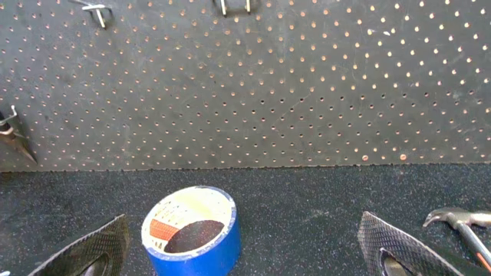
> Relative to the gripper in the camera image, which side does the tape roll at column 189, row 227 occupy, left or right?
Left
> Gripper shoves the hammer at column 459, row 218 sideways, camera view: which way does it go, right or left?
Right
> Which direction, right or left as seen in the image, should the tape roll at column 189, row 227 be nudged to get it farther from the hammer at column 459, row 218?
Left
